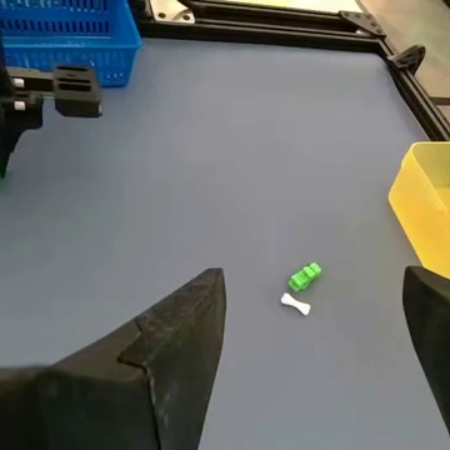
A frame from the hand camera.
Counting only the direction the gripper points, the small white bone @ (288, 299) is ahead of the jaw tips by 20 cm.
